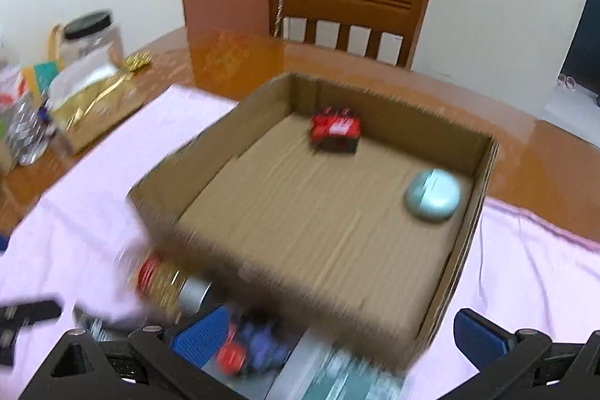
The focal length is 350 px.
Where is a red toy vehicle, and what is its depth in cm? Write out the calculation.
Location: (334, 129)
Opposite edges: (310, 128), (360, 131)
Size in pixels = sqrt((360 - 310)^2 + (131 - 128)^2) = 50 px
Real size ≈ 5.3 cm
Distance = focal length * real size / size in pixels = 350 * 5.3 / 50 = 37.1 cm
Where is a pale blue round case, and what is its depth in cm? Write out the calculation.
Location: (431, 197)
Opposite edges: (406, 188), (459, 201)
Size in pixels = sqrt((459 - 406)^2 + (201 - 188)^2) = 55 px
Real size ≈ 5.2 cm
Distance = focal length * real size / size in pixels = 350 * 5.2 / 55 = 33.1 cm
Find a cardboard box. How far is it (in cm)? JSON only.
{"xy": [311, 235], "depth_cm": 30.7}
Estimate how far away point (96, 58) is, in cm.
36.9
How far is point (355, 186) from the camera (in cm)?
34.9
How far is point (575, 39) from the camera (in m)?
2.583
